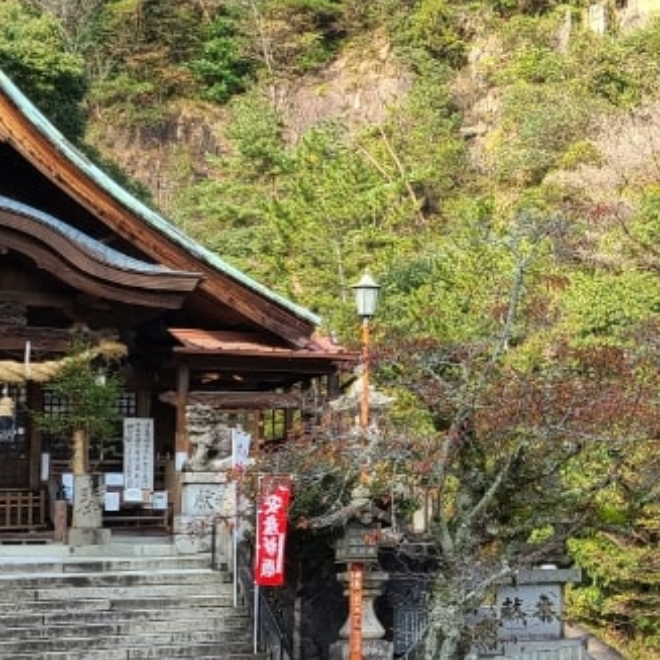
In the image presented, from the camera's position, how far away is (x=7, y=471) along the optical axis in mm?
20926

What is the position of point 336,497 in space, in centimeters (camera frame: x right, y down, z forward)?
(7, 185, 1548)

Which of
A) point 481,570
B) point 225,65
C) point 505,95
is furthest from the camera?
point 225,65

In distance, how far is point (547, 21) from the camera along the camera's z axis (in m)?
44.1

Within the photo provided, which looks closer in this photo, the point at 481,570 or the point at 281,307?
the point at 481,570

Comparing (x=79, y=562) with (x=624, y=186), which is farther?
(x=624, y=186)

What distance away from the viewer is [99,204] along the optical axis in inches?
786

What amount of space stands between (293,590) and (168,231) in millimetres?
6043

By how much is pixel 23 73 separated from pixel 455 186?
1355cm

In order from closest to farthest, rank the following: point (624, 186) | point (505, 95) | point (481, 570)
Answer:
point (481, 570)
point (624, 186)
point (505, 95)

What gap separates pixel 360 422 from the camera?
1506 cm

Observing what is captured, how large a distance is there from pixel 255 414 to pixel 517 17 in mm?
25505

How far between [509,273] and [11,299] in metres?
12.9

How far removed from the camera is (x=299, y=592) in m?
16.6

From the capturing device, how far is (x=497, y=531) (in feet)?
48.7

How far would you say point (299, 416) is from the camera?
20.2 meters

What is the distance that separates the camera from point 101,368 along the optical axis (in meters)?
19.7

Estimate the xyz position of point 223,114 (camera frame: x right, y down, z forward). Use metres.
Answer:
(-3.87, -7.83, 50.81)

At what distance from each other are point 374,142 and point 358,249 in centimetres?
842

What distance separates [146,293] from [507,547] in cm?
672

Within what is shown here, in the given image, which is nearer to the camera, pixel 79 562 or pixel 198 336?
pixel 79 562

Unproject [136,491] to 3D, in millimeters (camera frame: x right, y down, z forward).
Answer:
(-2695, 2247, 19522)

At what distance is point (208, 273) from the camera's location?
797 inches
